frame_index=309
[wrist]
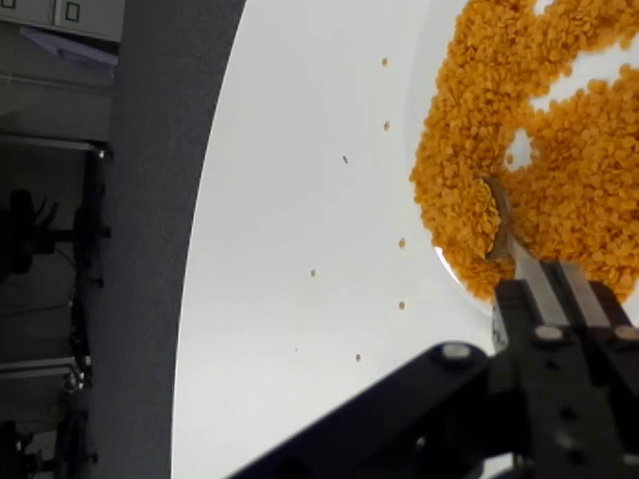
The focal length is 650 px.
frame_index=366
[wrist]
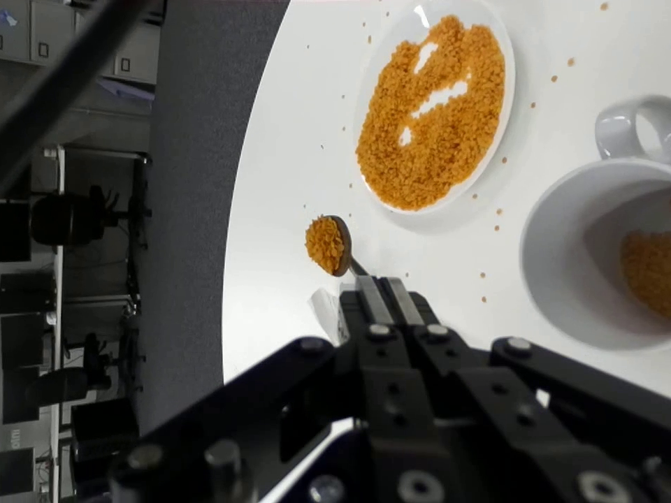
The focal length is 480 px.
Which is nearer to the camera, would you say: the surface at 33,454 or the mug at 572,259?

the mug at 572,259

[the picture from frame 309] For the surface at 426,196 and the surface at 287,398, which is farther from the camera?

the surface at 287,398

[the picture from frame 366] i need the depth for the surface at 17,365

435.4 centimetres

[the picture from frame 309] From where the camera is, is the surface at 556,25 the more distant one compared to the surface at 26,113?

no

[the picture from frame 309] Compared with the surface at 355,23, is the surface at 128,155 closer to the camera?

no

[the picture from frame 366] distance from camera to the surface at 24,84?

352.9 centimetres

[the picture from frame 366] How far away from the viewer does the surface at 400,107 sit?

46.8 centimetres

